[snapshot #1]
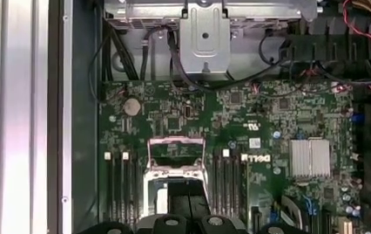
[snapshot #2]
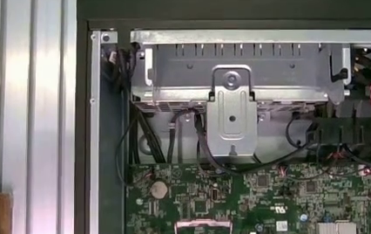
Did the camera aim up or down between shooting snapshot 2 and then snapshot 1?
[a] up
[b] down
[b] down
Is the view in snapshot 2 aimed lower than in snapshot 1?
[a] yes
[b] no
[b] no
